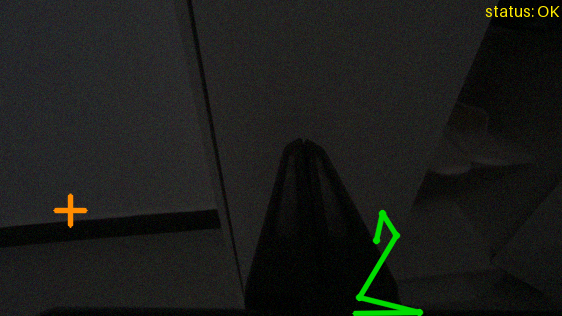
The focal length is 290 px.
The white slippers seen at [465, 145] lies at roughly 16.7 inches from the camera.
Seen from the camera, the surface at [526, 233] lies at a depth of 17.3 inches.
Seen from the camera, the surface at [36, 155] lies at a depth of 21.7 inches.
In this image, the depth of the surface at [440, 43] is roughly 8.9 inches.
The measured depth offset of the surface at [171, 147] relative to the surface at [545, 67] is 6.4 inches.
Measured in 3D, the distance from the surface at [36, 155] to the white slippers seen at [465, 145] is 29.7 inches.
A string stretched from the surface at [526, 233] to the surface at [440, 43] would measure 15.3 inches.
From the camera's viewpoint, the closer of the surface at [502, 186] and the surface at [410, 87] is the surface at [410, 87].
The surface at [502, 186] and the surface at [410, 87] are 15.0 inches apart.
